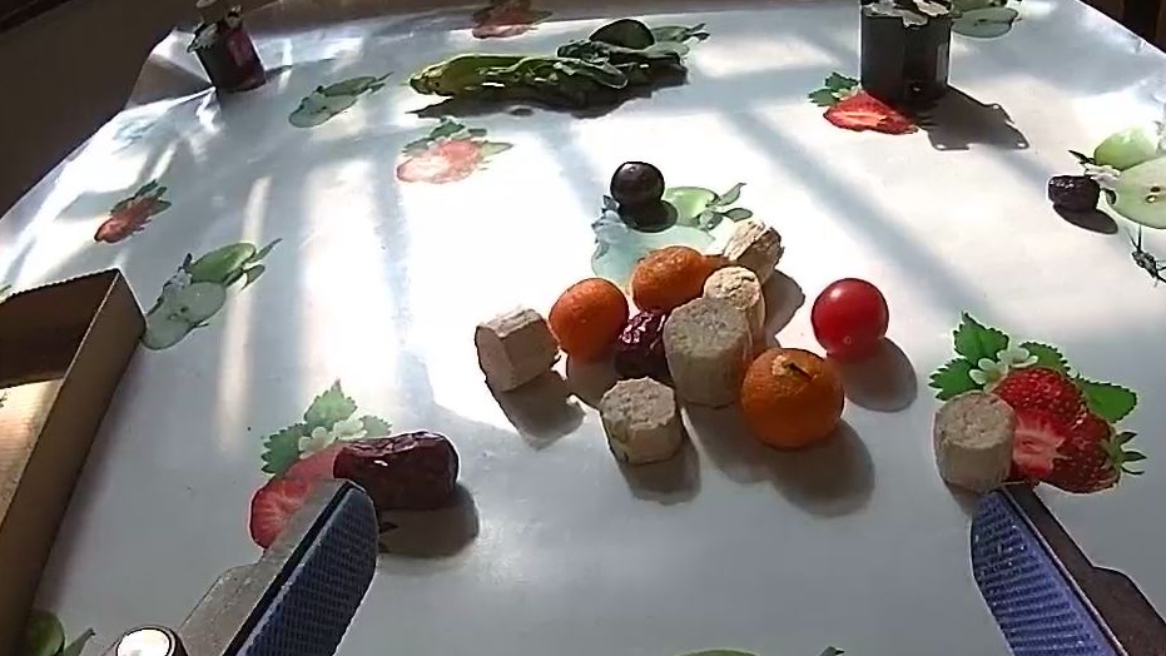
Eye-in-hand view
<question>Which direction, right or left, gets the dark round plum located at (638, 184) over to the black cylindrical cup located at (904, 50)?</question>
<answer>right</answer>
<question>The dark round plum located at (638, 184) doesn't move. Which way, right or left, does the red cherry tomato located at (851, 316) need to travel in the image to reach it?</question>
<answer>left</answer>
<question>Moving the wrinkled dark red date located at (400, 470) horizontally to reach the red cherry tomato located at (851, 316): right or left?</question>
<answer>right</answer>
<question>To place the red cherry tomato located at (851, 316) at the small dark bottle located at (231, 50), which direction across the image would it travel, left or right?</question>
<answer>left</answer>
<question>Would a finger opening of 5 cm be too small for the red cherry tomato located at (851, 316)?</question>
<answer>no</answer>
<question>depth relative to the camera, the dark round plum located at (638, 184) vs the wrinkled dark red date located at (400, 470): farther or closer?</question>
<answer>farther</answer>
